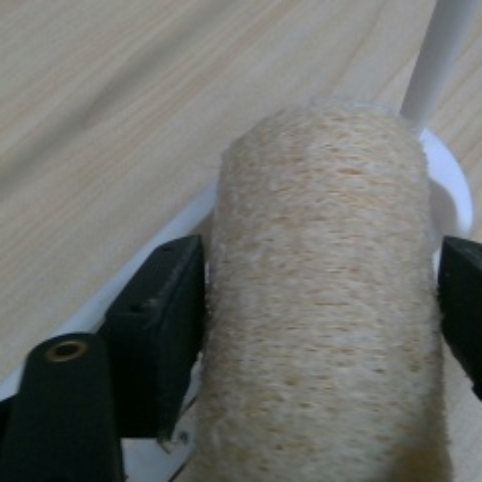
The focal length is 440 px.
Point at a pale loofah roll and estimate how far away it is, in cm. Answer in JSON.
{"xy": [320, 402], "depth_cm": 5.8}
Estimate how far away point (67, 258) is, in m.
0.13
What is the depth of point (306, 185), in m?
0.07
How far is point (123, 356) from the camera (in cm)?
6.5
